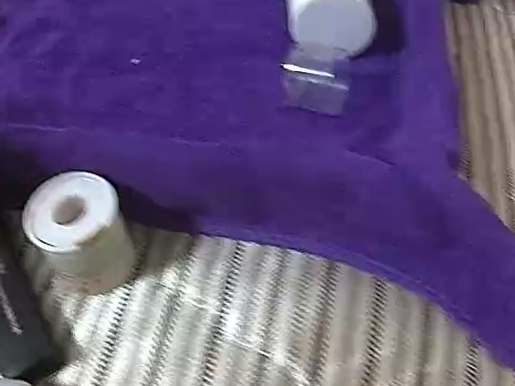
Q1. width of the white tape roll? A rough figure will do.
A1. Approximately 0.03 metres.

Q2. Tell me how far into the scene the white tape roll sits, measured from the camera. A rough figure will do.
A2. The camera is 0.17 metres from the white tape roll.

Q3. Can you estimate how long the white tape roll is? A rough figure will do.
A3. I'd put the white tape roll at 0.04 metres.

